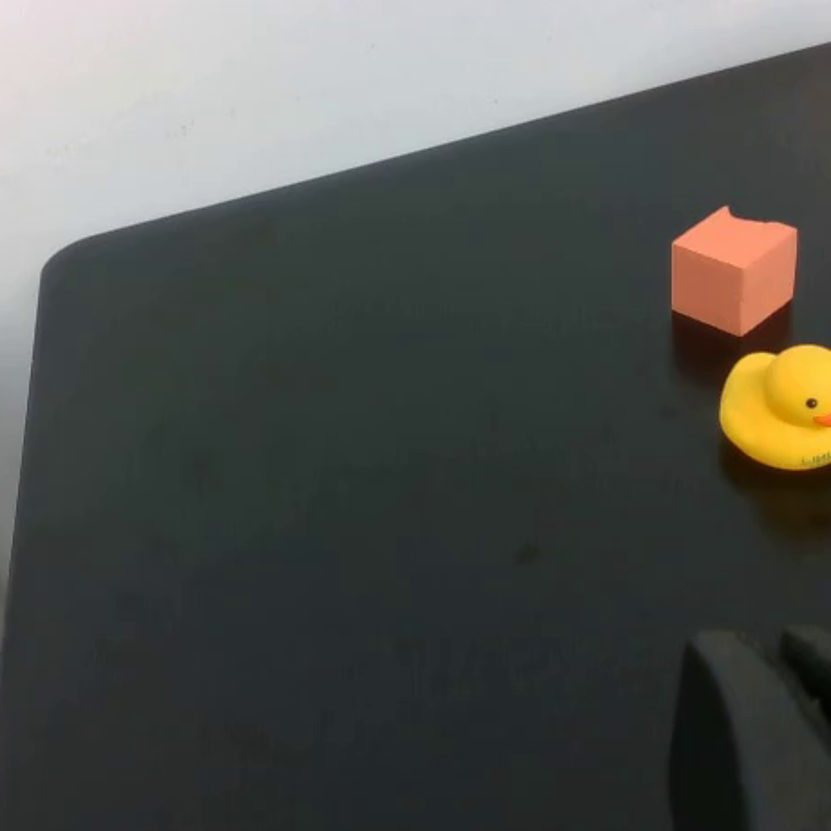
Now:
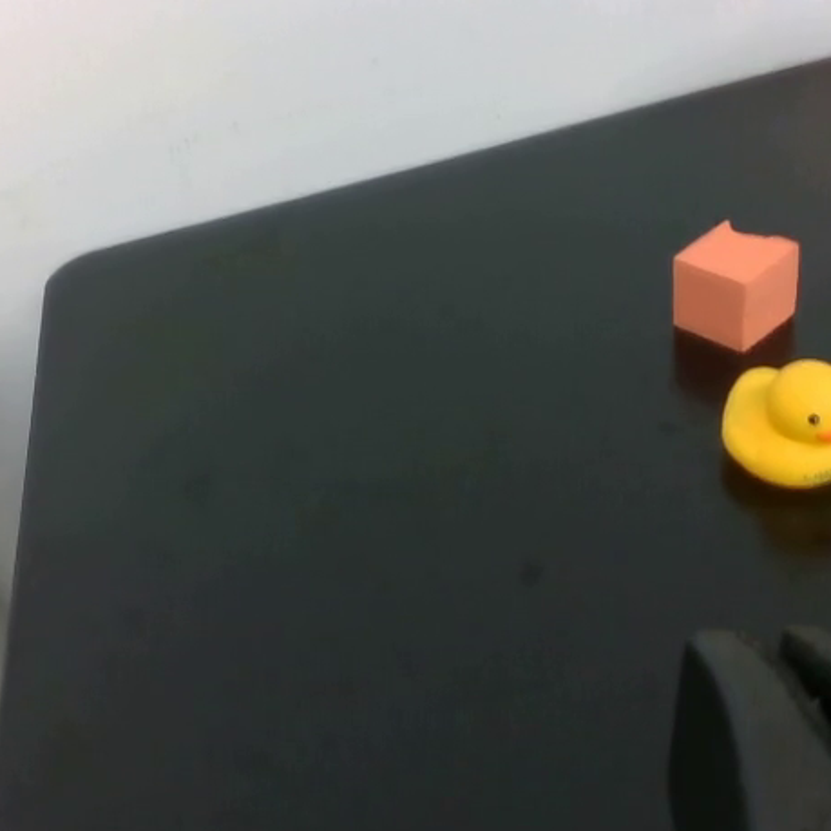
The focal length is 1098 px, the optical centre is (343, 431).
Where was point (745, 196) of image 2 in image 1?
[744, 181]
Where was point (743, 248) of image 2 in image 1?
[741, 233]
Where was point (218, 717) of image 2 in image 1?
[215, 700]
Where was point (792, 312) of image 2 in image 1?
[790, 296]
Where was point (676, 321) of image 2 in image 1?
[674, 306]
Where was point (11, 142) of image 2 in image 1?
[7, 126]
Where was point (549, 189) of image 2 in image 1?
[547, 174]
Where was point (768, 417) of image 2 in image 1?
[766, 401]
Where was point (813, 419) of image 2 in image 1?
[811, 403]
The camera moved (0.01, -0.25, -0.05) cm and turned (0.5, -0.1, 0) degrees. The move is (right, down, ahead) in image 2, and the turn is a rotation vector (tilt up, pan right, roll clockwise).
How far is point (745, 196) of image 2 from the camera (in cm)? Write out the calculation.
In image 1: (744, 181)
Lens distortion: small
Without the rotation = (744, 181) rotated by (-0.5, 0.1, 0) degrees = (745, 191)
Disparity in y = 191 - 196 = -5 px, too small to triangulate
Estimated depth ~ 59.8 cm
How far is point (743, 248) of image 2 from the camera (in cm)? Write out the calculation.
In image 1: (741, 233)
Lens distortion: small
Without the rotation = (741, 233) rotated by (-0.5, 0.1, 0) degrees = (743, 243)
Disparity in y = 243 - 248 = -5 px, too small to triangulate
Estimated depth ~ 49.8 cm
